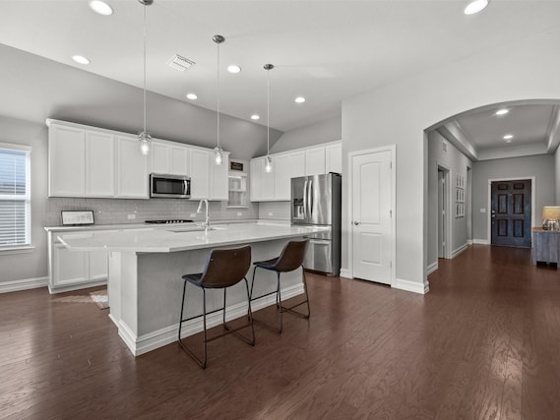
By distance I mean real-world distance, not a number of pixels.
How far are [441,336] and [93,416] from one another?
112 inches

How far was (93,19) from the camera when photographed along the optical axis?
258 centimetres

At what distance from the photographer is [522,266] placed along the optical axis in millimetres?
5822

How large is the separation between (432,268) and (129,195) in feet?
18.4

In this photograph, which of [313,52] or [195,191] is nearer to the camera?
[313,52]

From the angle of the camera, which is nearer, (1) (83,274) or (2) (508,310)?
(2) (508,310)

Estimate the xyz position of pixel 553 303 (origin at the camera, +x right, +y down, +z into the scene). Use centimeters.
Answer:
(339, 116, 363)

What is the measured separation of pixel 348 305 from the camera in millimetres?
3504

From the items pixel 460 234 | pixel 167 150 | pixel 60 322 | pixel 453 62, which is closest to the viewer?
pixel 60 322

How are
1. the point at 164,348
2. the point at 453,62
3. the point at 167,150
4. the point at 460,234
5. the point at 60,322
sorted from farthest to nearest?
1. the point at 460,234
2. the point at 167,150
3. the point at 453,62
4. the point at 60,322
5. the point at 164,348

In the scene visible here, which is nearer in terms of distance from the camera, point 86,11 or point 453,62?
point 86,11

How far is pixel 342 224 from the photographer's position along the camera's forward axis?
494 cm

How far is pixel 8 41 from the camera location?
2865 millimetres

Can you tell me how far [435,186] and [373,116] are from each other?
1925 millimetres

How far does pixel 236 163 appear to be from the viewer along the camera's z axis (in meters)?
6.81

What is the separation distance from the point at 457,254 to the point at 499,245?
8.98 feet

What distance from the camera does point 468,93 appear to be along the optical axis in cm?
357

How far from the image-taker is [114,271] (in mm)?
2836

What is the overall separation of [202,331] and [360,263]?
287 centimetres

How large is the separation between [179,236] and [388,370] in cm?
208

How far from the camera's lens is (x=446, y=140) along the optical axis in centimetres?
615

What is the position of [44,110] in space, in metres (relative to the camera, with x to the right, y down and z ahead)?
(-3.43, -1.45, 3.92)

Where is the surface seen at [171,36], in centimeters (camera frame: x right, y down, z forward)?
(-115, -183, 290)
